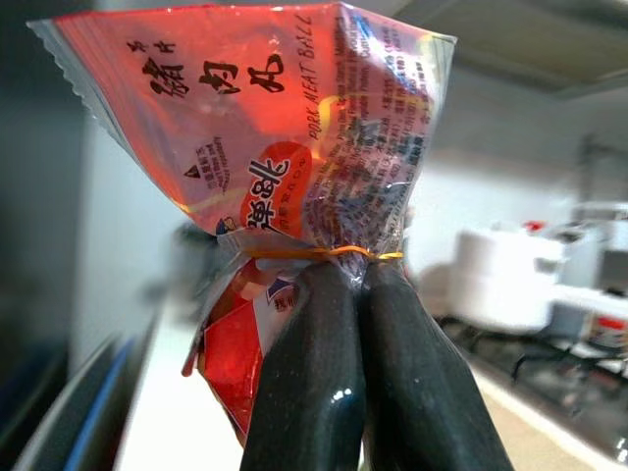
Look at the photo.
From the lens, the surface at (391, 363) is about 0.061 metres away.
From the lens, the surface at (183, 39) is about 0.073 metres away.
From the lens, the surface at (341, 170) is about 0.086 metres away.
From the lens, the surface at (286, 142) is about 0.086 metres away.
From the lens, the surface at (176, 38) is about 0.073 metres away.
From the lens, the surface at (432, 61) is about 0.075 metres away.
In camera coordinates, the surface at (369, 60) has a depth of 0.072 metres.
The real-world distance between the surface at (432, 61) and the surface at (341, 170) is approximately 0.027 metres.
